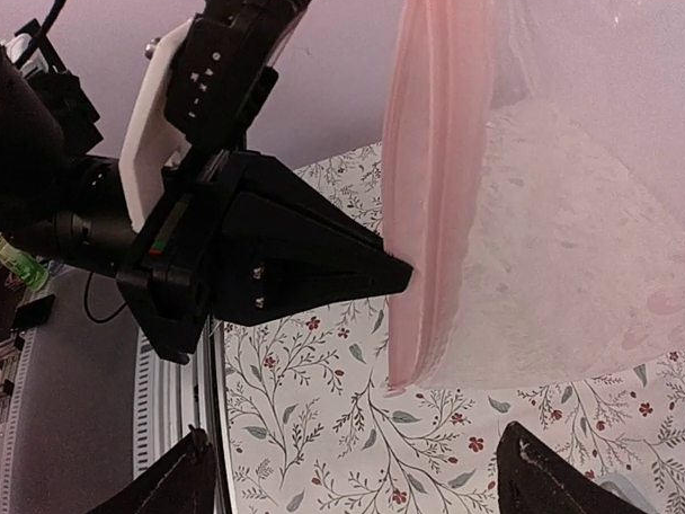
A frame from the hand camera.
Q1. depth from camera for point (53, 156)
(Unit: cm) A rough figure will do. Tell me briefly.
A1. The image puts point (53, 156) at a depth of 12 centimetres.

Q2. depth of point (39, 219)
(Unit: cm) A rough figure will do. Tell me briefly.
A2. Point (39, 219) sits 13 centimetres from the camera.

Q3. Depth of point (203, 262) from the viewer? (Unit: cm) A rough figure will do. Tell me briefly.
A3. From the lens, point (203, 262) is about 12 centimetres away.

Q4. Would point (193, 38) be more than 3 centimetres from the camera in this shot? Reply YES or NO.
A4. YES

Q5. Estimate the distance from the camera to point (216, 62). (Unit: cm) A rough figure will do. Tell me briefly.
A5. The camera sees point (216, 62) at a depth of 9 centimetres.

